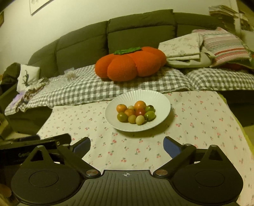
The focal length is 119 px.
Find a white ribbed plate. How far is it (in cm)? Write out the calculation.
Position in the image: (160, 101)
Opposite edges: (105, 115), (170, 106)
Size in pixels = √((170 − 105)² + (115 − 106)²) = 66 px
Physical size ≈ 20.5 cm
Depth = focal length × physical size / size in pixels = 119 × 20.5 / 66 = 37.0 cm
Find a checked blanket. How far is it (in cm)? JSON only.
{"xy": [82, 90], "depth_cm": 53.7}
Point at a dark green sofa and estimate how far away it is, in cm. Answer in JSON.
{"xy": [89, 42], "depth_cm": 89.5}
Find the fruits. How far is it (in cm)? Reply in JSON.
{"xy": [136, 113], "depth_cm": 36.3}
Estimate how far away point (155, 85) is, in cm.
47.4
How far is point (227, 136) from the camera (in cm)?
23.6
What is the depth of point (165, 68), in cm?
57.5
